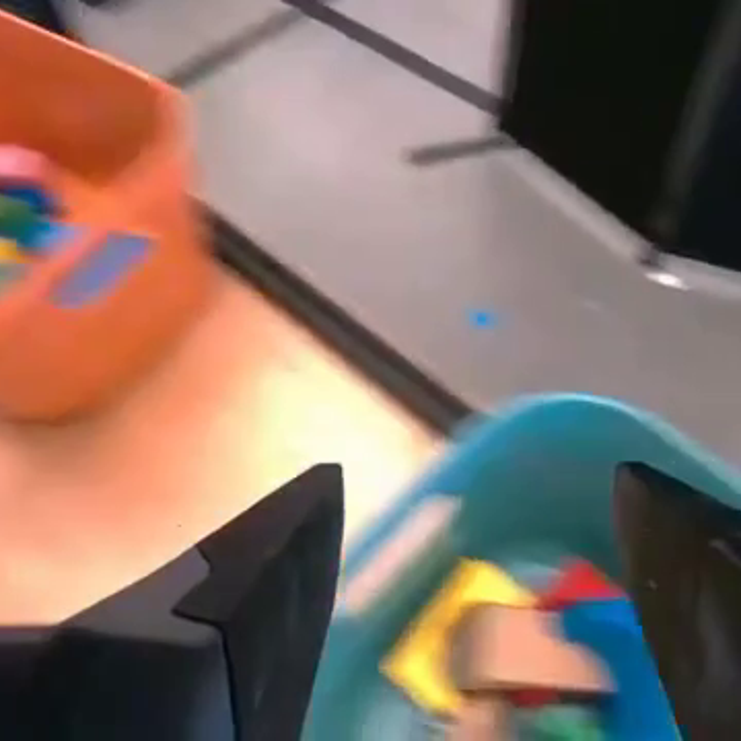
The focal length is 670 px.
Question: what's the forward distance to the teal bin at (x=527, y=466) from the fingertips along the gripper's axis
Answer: ~137 millimeters

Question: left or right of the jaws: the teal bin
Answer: right

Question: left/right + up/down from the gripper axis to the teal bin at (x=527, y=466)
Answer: 32 millimeters to the right, then 70 millimeters down

